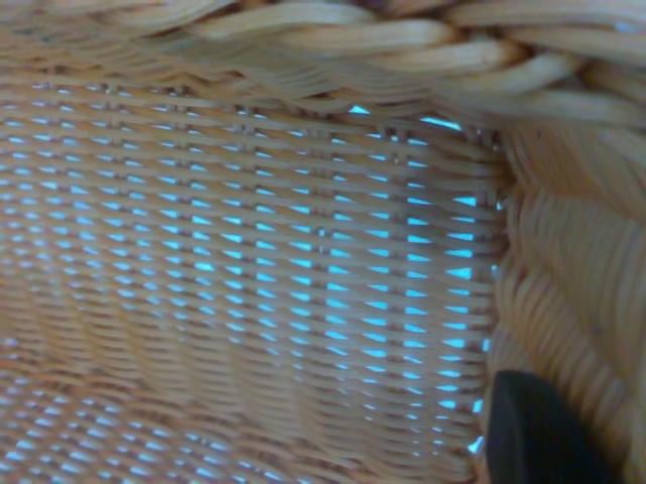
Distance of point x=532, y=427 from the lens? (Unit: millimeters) 99 millimeters
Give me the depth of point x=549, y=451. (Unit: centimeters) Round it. 9 centimeters
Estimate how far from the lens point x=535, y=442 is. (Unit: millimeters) 94 millimeters
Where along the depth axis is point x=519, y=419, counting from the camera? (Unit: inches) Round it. 4 inches
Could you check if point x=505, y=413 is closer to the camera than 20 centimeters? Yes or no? yes
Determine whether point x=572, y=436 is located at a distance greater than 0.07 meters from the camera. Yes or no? yes
